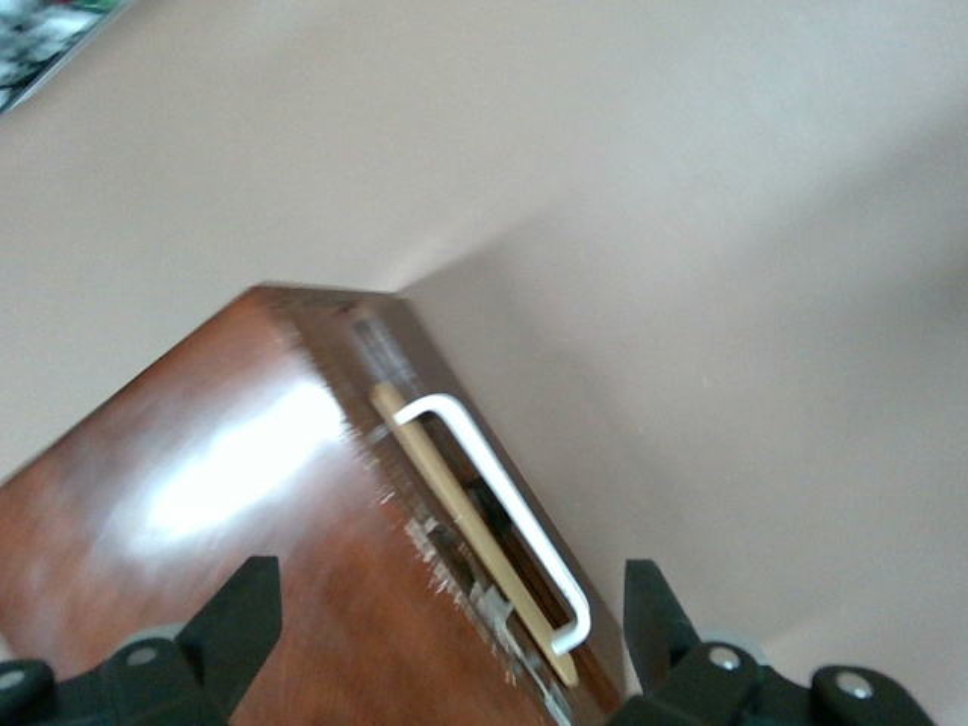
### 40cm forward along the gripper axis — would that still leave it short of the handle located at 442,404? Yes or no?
no

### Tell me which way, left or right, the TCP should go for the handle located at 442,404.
left

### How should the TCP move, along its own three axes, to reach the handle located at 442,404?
1.6cm to the left; 2.7cm up; 17.4cm forward

